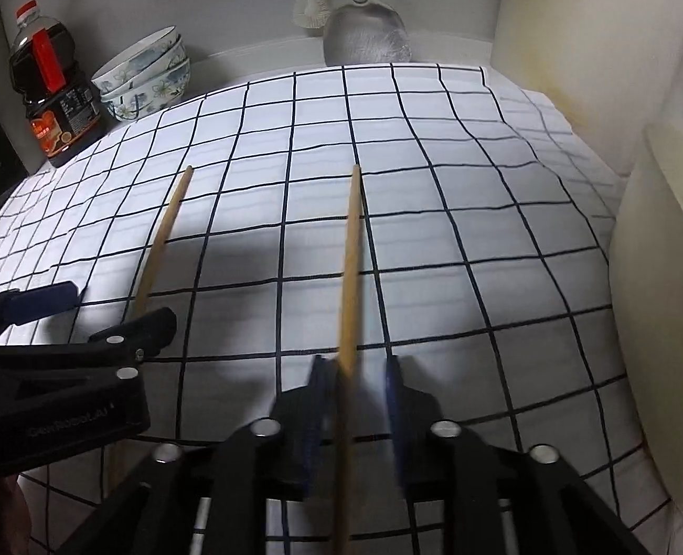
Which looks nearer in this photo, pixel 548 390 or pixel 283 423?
pixel 283 423

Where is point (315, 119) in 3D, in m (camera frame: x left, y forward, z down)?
(0.023, 0.248, -0.133)

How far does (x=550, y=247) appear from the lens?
0.509 ft

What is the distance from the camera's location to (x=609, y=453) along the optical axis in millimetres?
89

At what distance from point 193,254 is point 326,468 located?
5.25 inches

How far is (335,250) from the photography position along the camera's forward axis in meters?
0.165

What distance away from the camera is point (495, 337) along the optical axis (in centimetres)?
13.1

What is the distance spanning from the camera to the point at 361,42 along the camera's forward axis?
26.7 centimetres

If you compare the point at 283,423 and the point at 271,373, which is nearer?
the point at 283,423

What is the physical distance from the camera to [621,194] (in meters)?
0.188

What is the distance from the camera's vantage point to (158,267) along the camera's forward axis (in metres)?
0.168

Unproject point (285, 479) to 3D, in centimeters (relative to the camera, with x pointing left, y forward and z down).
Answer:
(1.3, 6.2, 4.5)

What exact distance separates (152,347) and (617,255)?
24.0 centimetres

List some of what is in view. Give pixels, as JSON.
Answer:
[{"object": "cream holder", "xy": [668, 355]}]

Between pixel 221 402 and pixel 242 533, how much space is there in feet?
0.283

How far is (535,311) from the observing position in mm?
135

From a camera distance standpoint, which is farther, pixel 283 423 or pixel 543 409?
pixel 543 409

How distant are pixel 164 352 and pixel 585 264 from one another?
230 mm
